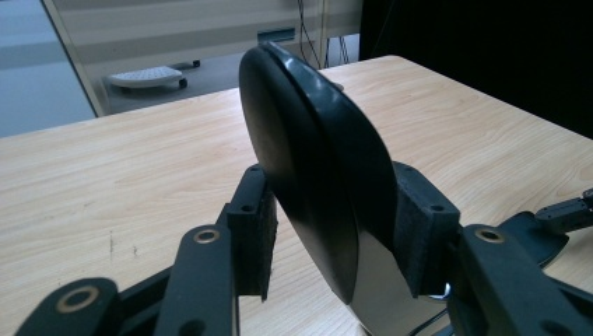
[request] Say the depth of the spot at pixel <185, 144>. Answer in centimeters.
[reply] 43.4 cm
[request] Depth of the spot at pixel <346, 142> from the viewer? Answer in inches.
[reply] 2.6 in
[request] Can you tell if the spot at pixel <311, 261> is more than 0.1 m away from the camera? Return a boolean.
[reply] true
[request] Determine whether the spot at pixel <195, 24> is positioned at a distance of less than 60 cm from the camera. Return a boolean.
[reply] false
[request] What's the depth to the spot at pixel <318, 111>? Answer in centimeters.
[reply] 6.6 cm
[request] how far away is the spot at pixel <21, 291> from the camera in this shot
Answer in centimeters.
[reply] 26.2 cm
